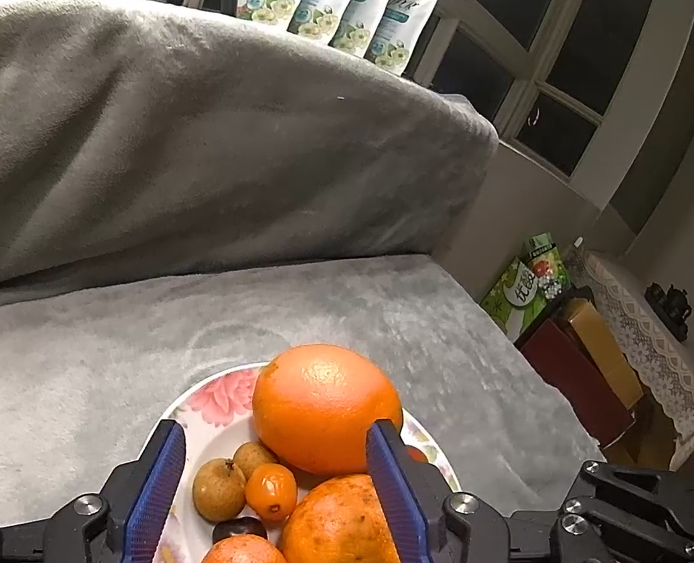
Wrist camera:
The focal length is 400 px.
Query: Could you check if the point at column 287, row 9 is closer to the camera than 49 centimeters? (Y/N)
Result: Y
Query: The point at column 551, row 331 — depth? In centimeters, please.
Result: 75.4 centimeters
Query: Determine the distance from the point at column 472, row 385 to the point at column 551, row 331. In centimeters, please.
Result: 52.4 centimeters
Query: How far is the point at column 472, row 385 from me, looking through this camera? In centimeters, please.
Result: 34.0 centimeters
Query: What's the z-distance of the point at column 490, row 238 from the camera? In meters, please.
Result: 0.653 meters
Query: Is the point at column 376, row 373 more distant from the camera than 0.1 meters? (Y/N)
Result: Y
